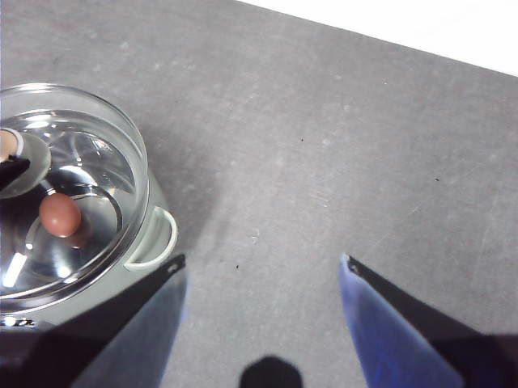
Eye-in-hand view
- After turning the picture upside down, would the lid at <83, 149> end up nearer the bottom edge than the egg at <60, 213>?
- yes
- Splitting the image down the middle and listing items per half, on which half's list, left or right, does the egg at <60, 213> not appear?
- right
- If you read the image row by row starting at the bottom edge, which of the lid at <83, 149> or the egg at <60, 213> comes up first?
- the egg
